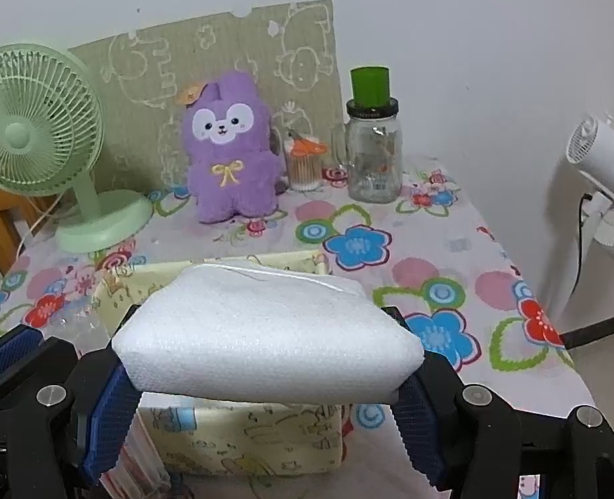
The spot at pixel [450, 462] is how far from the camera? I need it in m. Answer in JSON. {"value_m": 0.068}
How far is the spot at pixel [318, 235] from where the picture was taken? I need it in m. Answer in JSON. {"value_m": 0.532}
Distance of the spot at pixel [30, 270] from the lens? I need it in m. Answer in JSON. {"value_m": 0.518}
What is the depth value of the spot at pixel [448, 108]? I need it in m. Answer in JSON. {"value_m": 0.654}
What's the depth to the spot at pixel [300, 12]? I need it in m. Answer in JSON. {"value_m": 0.551}
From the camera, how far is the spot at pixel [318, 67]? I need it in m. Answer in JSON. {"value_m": 0.605}
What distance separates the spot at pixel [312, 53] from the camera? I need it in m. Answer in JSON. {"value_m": 0.590}
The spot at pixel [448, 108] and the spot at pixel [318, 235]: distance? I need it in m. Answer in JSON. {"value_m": 0.344}
